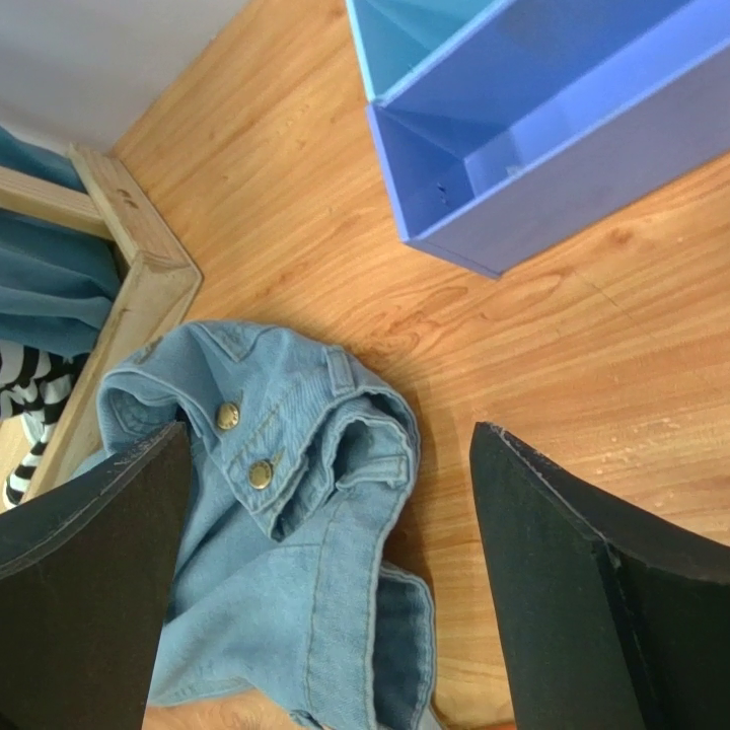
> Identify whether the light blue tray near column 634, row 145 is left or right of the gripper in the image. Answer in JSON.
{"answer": "right"}
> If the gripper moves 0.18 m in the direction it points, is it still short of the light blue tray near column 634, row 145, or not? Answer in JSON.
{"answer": false}
